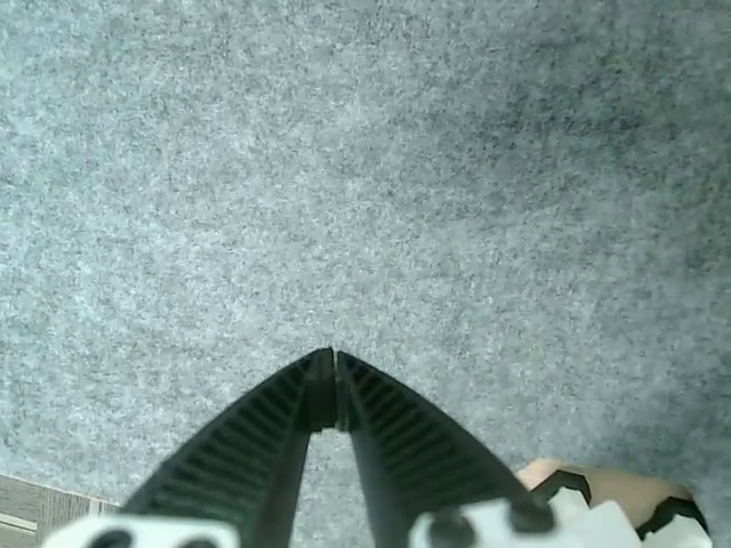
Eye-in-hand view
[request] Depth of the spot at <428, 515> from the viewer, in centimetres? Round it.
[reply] Approx. 8 cm
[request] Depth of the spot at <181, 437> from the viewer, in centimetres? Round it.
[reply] Approx. 26 cm
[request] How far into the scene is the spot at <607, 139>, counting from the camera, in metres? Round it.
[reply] Approx. 0.21 m
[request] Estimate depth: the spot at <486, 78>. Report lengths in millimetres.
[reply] Approx. 204 mm
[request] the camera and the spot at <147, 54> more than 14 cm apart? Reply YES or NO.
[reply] YES
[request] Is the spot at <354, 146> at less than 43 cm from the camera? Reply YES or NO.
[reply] YES
